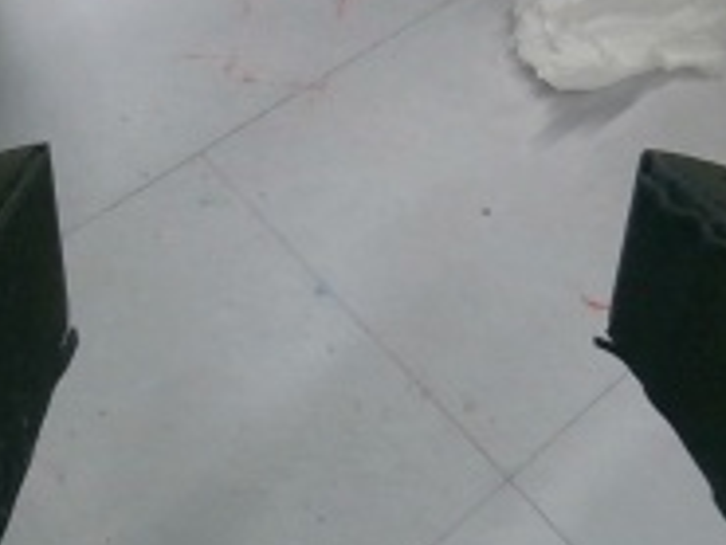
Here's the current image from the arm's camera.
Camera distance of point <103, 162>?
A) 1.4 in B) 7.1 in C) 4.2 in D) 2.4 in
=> B
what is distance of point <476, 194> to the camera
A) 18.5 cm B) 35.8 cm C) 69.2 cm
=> A
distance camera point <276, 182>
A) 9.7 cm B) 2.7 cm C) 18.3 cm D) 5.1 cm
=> C
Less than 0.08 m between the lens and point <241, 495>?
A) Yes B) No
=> B
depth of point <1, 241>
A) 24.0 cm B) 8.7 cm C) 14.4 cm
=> B
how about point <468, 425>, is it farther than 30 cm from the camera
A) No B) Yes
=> A
